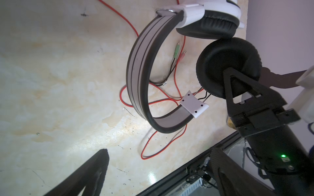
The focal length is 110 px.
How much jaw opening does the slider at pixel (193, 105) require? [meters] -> 0.029
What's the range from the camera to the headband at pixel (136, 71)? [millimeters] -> 115
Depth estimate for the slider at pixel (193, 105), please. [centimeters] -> 20.7
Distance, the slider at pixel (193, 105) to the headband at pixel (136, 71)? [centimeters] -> 13.6
